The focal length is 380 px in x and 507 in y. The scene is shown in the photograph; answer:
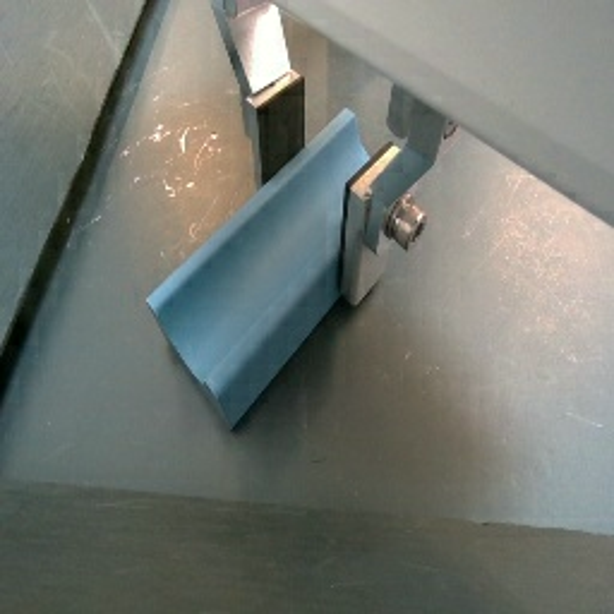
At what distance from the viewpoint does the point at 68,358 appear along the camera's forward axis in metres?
0.139

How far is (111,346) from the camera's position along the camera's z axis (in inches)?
5.54

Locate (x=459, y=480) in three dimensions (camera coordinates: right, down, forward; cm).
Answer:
(4.9, 4.0, 11.5)

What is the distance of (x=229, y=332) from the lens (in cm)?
12.6

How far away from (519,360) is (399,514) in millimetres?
61

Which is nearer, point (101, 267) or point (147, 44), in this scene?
point (101, 267)

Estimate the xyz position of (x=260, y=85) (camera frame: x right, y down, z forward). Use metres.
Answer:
(-0.015, -0.061, 0.138)

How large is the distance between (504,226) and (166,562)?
0.154m

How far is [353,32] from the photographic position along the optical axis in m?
0.078

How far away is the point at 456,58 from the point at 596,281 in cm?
12.0

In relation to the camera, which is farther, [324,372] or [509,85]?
[324,372]

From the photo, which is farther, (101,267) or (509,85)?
(101,267)

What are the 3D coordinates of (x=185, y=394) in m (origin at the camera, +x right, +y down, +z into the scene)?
(-0.040, 0.023, 0.131)

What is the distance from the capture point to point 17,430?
128mm

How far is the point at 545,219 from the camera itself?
0.157 m

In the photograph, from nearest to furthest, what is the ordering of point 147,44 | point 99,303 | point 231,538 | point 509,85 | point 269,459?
point 509,85 < point 231,538 < point 269,459 < point 99,303 < point 147,44

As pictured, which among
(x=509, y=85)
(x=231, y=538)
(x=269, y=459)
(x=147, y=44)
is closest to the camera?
(x=509, y=85)

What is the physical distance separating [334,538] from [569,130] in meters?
0.083

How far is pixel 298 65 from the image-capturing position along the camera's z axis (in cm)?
21.1

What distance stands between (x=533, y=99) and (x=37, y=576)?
0.119 metres

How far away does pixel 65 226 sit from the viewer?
16.7 centimetres

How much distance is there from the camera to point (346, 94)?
0.651 ft
